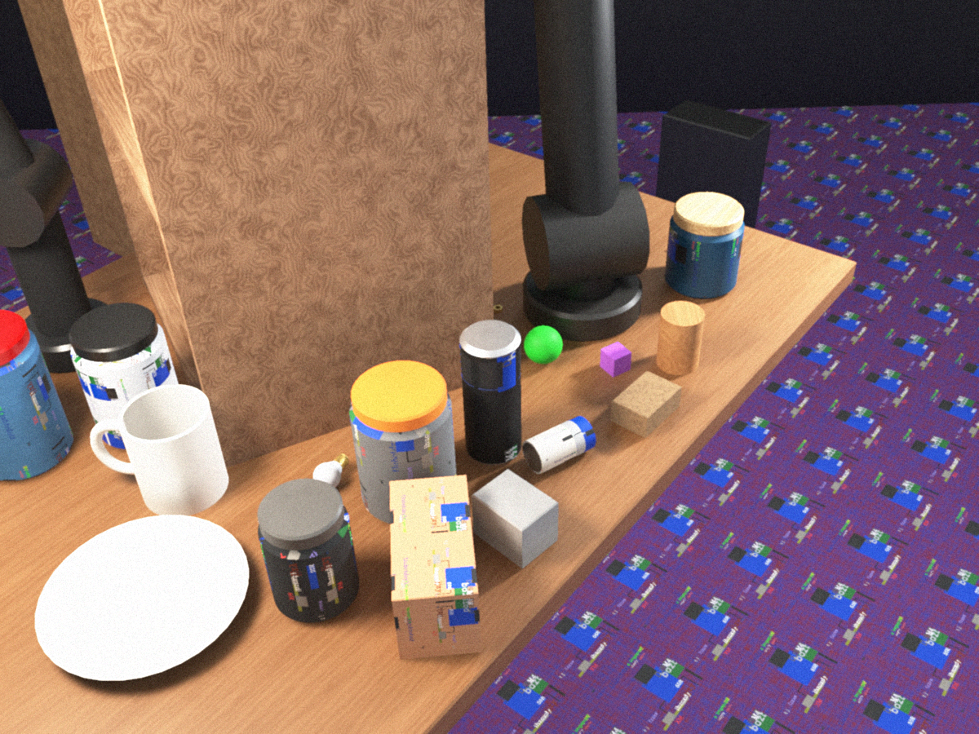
**How far is the block located at <515, 518> away from the cube located at <615, 359>? Roughly is fine. Use a full sentence.**
The direct distance between the block located at <515, 518> and the cube located at <615, 359> works out to 26 cm.

**The battery located at <559, 444> is how far from the camera? Roughly is fine. Use a full sentence.**
In this image, the depth of the battery located at <559, 444> is roughly 91 cm.

**does the camera sit more than 48 cm from the cube located at <615, 359>
Answer yes or no.**
Yes.

**Judging from the image, how far is the point at <121, 625> from the point at <109, 77>? Roughly is fine. Use a full sentence.**
The direct distance between the point at <121, 625> and the point at <109, 77> works out to 55 cm.

**How far from the camera would you say the point at <305, 616> is? Roughly is fine. Use a full sentence.**
Relative to the camera, the point at <305, 616> sits at a depth of 79 cm.

